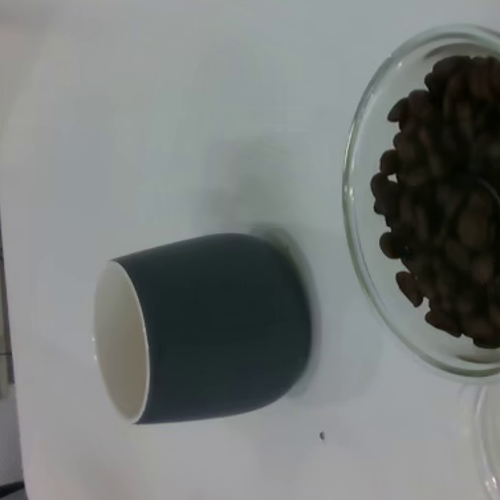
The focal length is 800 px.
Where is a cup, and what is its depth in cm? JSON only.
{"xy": [204, 332], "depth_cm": 36.9}
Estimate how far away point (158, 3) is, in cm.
52.3
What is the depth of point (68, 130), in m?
0.710
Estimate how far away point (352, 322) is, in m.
0.376
